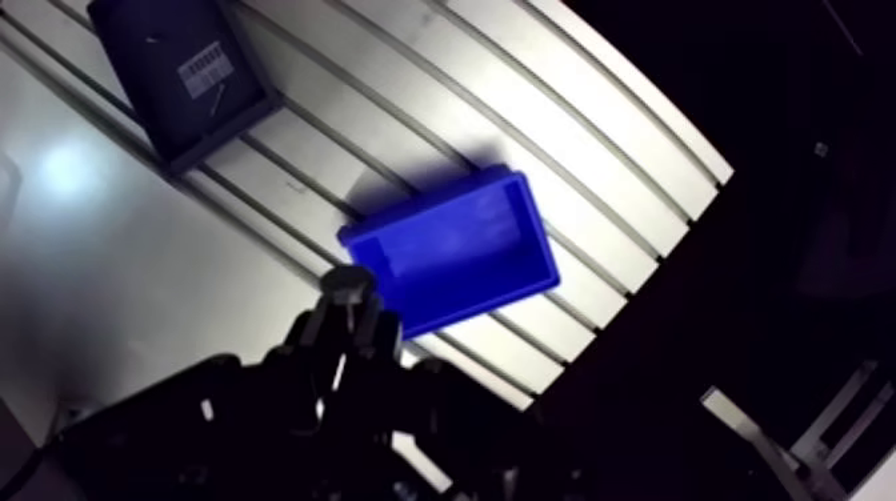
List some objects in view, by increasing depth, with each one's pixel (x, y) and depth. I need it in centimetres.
1. dark gray plastic bin: [194, 80], 41.9 cm
2. blue plastic bin: [474, 245], 48.5 cm

